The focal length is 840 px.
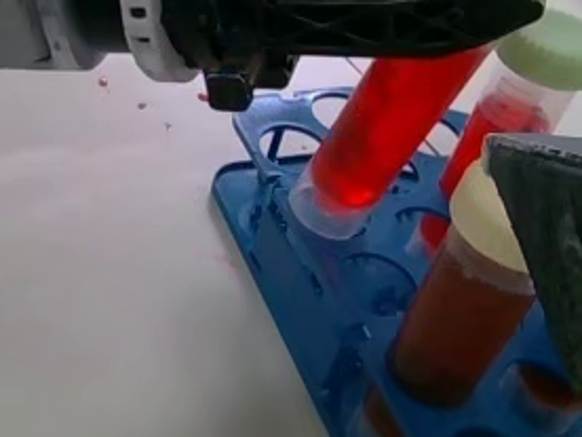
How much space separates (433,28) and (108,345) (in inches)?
5.97

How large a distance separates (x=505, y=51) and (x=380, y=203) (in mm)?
73

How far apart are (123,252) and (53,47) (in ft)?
0.316

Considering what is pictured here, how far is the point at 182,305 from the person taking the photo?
313 mm

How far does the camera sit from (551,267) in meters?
0.096

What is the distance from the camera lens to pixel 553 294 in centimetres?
9.6

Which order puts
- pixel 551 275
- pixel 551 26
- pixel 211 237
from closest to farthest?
1. pixel 551 275
2. pixel 551 26
3. pixel 211 237

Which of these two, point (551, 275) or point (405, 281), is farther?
point (405, 281)

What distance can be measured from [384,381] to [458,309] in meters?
0.039

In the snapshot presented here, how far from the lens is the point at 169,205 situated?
34.8cm

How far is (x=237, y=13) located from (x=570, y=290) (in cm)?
16.6

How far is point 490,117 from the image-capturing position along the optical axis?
265 mm

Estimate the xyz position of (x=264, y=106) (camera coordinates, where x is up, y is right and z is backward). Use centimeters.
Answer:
(4.4, -1.1, -32.6)

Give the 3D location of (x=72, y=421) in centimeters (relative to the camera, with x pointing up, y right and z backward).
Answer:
(-6.5, -7.0, -26.4)

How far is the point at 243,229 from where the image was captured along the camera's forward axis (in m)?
0.336

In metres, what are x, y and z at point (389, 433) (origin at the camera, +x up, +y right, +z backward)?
(-0.063, 0.028, -0.258)

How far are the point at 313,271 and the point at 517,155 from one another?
0.181 meters

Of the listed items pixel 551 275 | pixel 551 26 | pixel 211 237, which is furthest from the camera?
pixel 211 237

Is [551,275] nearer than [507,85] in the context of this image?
Yes

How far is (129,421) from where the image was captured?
272 millimetres

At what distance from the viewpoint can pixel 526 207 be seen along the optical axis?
102 millimetres

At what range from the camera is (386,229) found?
0.291m
